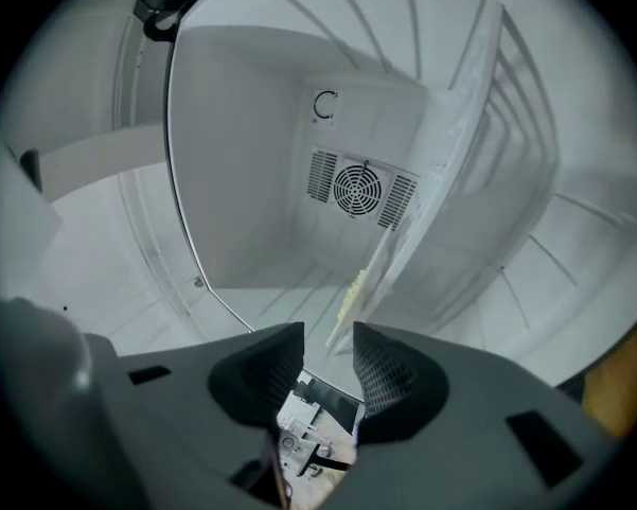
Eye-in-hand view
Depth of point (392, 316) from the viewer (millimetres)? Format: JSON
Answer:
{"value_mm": 272}
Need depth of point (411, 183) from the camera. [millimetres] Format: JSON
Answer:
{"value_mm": 198}
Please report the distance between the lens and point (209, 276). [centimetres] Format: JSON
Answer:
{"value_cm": 23.9}
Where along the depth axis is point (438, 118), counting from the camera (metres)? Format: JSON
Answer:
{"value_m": 0.132}
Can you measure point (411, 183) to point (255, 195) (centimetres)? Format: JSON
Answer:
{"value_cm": 24.4}
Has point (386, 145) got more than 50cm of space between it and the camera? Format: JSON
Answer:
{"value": false}
